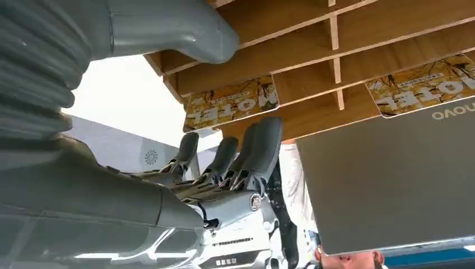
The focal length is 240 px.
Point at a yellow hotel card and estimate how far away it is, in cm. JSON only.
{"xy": [232, 103], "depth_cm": 13.8}
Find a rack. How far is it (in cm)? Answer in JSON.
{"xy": [313, 38], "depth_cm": 14.2}
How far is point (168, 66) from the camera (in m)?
0.14
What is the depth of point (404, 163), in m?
0.25
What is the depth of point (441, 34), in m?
0.14
